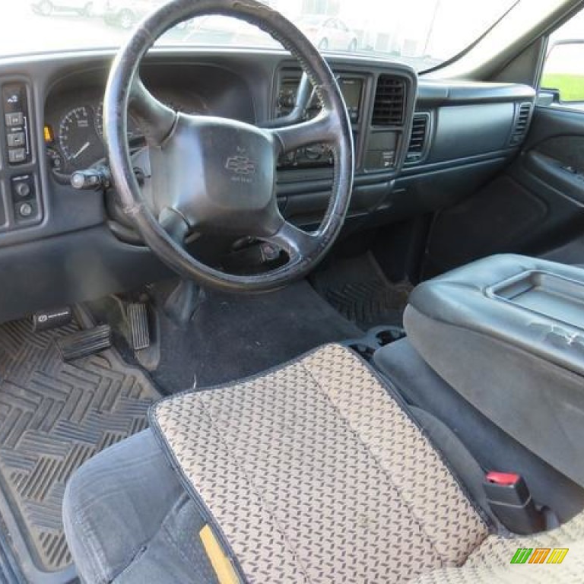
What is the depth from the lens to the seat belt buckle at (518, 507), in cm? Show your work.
Opposite edges: (491, 471), (532, 534)
Actual span across the view: about 10.3 cm
Span in the image = sqrt((532 - 491)^2 + (534 - 471)^2) = 75 px
Focal length: about 650 px
Depth = focal length * actual span / span in the image = 650 * 10.3 / 75 = 89.3 cm
